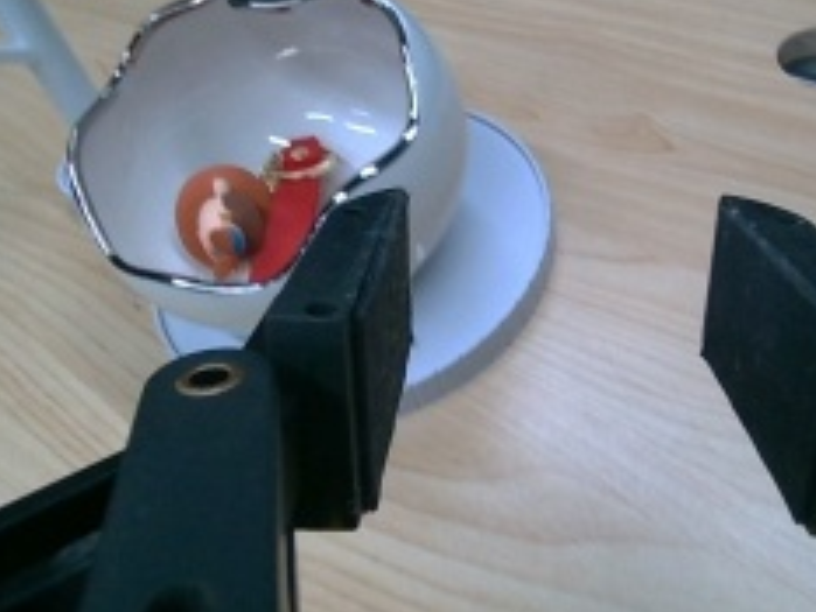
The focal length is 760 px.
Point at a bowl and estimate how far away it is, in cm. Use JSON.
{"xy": [281, 85], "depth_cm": 31.4}
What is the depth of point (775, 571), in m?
0.219
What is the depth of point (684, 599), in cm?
21.8
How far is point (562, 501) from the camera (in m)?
0.243
